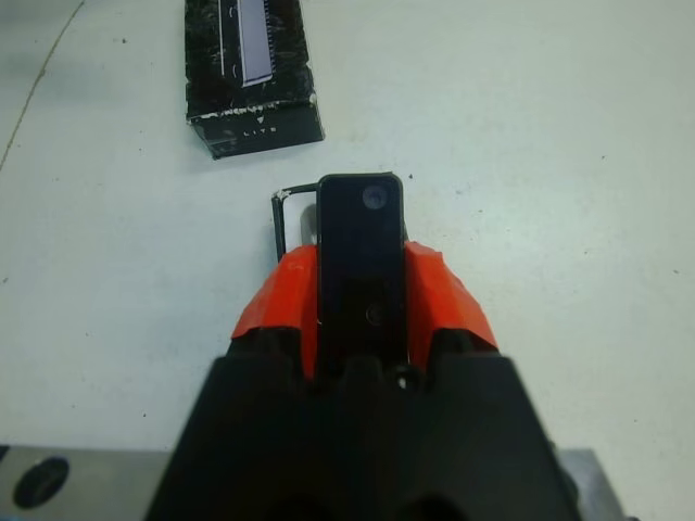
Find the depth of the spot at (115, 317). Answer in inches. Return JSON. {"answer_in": 5.5}
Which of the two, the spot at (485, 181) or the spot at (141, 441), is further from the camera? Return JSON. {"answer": "spot at (485, 181)"}
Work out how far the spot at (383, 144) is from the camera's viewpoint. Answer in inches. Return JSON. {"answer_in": 6.2}
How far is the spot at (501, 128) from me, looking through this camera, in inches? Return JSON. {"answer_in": 6.1}
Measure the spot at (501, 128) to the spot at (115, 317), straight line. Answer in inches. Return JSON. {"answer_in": 7.7}
